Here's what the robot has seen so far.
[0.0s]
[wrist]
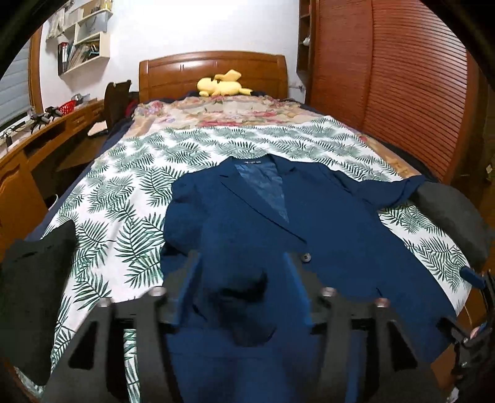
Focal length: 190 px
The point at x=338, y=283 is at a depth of 25.0 cm.
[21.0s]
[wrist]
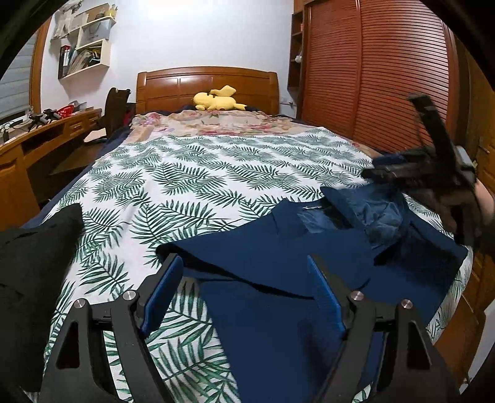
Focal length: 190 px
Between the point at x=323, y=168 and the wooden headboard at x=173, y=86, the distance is 155.9 cm.
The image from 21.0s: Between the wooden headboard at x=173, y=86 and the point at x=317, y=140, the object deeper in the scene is the wooden headboard at x=173, y=86.
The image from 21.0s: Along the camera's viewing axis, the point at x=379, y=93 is 76.0 cm out.
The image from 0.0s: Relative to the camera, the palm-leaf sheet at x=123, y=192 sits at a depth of 41.7 cm.
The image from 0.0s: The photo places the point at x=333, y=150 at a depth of 66.2 cm.
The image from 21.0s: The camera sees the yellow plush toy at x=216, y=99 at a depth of 143.3 cm.
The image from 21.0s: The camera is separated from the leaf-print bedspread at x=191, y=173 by 49.0 cm.
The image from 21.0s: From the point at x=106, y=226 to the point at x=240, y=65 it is 193.9 cm.
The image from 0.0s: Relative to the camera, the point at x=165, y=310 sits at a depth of 6.7 cm.
